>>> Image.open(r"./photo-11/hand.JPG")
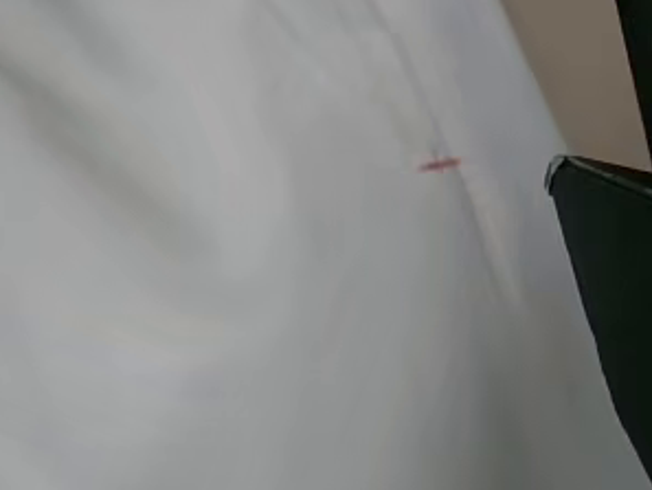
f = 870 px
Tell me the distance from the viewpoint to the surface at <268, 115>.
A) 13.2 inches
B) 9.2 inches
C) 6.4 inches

B)

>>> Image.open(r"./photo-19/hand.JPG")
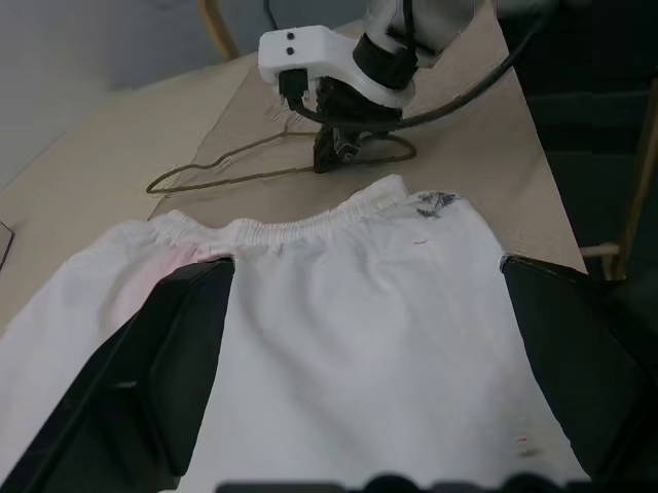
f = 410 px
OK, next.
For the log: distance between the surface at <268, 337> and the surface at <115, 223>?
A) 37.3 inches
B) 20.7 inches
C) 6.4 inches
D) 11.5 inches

D)

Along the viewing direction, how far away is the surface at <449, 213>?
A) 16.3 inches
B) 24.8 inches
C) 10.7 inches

C)

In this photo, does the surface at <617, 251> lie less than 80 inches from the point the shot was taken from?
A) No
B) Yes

B)

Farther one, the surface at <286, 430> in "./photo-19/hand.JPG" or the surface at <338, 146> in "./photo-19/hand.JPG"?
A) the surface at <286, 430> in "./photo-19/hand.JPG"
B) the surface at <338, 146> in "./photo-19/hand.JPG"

B)

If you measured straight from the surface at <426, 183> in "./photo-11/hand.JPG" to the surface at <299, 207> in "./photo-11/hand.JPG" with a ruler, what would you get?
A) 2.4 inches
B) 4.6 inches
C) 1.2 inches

C)

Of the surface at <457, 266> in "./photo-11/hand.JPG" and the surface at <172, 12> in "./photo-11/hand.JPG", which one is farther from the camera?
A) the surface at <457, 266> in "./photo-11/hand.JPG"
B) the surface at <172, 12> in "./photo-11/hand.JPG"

B)

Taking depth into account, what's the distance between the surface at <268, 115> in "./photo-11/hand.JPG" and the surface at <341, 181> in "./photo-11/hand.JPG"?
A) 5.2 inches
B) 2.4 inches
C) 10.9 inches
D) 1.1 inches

D)

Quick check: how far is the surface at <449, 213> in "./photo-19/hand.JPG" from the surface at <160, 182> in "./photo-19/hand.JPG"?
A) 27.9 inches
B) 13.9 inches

B)

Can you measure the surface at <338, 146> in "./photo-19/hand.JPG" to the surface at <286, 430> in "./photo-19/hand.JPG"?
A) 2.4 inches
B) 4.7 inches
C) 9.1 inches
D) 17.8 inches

C)

